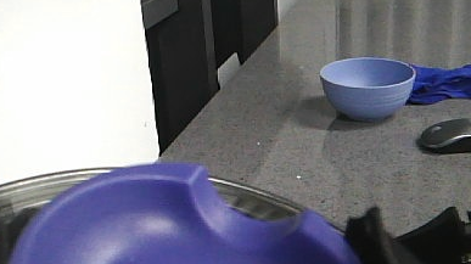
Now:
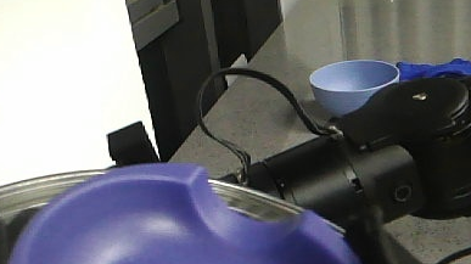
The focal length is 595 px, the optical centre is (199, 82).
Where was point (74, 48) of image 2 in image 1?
[82, 13]
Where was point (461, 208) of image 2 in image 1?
moved
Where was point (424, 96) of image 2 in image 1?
moved
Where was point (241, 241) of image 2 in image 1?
moved
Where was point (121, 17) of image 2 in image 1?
out of view
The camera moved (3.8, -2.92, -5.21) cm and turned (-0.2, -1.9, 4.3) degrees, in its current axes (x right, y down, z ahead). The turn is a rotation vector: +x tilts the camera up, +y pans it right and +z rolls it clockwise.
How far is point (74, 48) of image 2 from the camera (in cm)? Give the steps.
Same point in image 1: (82, 13)
Lens distortion: small
Corrected for the turn = (82, 13) rotated by (0.2, 1.9, -4.3) degrees = (97, 20)
Shift in y = 20 - 48 = -28 px
Pixels from centre = 20 - 82 = -62 px
Depth = (focal length * move down - pixels from centre * move ahead) / shift = (595 * (-2.92) - (-62) * (-5.21)) / (-28) = (-1737.4 - 323.02) / (-28) = -2060.42 / (-28) = 73.6 cm
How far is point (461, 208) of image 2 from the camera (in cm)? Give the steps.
Same point in image 1: it moved, so can't triangulate
Depth ~ 33.6 cm
